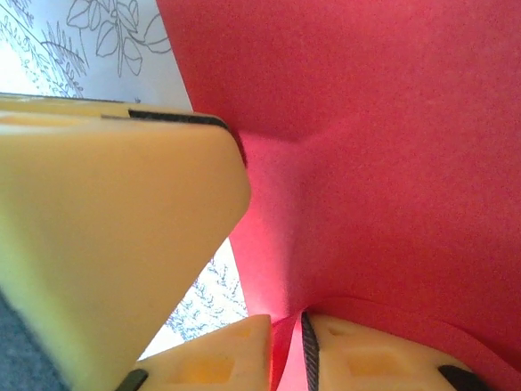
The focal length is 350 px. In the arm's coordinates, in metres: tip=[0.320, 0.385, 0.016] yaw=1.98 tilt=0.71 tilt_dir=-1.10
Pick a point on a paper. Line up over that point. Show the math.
Paper: at (427, 142)
Where the gripper would land: (295, 325)
Offset right in the picture ~ 0.026 m
Offset up in the picture ~ 0.057 m
Picture right, in the arm's axes = (cos(yaw), sin(yaw)) = (cos(1.98), sin(1.98)) = (-0.398, 0.917)
Picture up, in the arm's axes = (-sin(yaw), cos(yaw)) = (-0.917, -0.398)
Move = offset right * picture right + offset up * picture up = 0.026 * (-0.398, 0.917) + 0.057 * (-0.917, -0.398) = (-0.063, 0.001) m
Goal = tip + move = (0.320, 0.385) + (-0.063, 0.001) = (0.257, 0.386) m
Length of the move = sqrt((-0.063)**2 + 0.001**2) = 0.063 m
Lined up to begin with (within 0.02 m)? 0.063 >= 0.02, so no
